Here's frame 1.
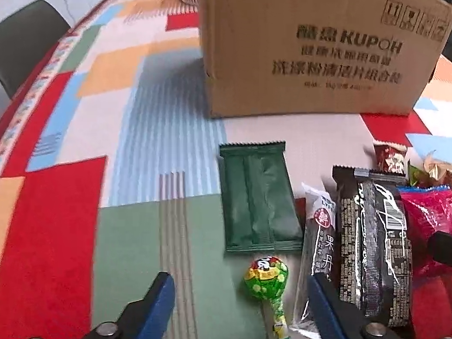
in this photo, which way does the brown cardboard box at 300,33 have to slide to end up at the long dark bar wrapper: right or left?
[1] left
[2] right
2
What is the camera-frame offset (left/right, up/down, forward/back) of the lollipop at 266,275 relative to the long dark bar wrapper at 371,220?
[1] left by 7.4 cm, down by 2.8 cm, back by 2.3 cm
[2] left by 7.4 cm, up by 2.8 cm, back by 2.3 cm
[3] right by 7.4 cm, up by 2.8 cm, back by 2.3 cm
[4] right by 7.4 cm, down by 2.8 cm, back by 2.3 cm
1
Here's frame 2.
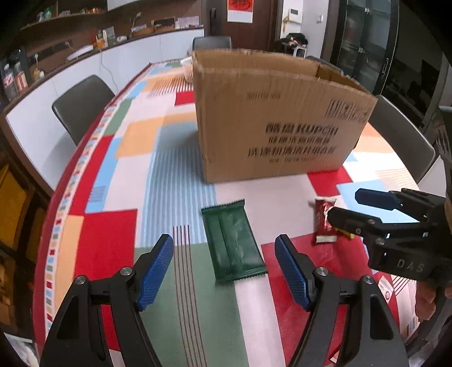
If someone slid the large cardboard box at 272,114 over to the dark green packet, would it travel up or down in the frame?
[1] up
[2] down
2
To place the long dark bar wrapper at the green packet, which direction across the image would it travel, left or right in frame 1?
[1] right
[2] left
2
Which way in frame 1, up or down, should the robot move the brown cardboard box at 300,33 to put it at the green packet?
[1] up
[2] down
2
